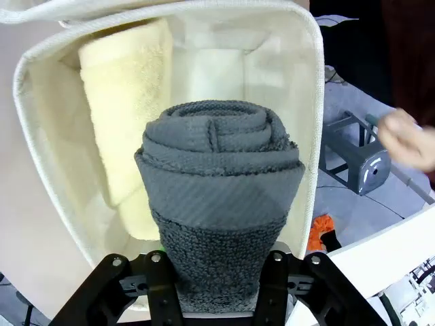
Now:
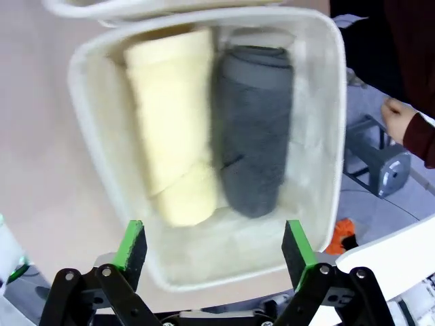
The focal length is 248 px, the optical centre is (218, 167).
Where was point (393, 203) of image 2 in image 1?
[374, 199]
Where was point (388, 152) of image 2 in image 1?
[368, 149]
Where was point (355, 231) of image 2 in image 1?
[335, 227]
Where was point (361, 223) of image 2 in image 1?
[340, 219]
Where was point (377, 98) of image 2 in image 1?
[358, 95]
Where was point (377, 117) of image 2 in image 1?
[357, 113]
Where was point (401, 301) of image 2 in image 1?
[382, 296]
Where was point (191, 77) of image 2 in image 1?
[145, 77]
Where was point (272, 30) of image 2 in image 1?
[243, 23]
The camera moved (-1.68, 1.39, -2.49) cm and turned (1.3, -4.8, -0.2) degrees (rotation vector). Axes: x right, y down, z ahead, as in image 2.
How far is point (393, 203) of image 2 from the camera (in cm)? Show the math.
Same point in image 1: (374, 199)
Lens distortion: too large to triangulate
Estimated depth ≈ 164.8 cm
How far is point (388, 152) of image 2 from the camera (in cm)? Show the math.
Same point in image 1: (368, 149)
Lens distortion: too large to triangulate
Estimated depth ≈ 101.7 cm
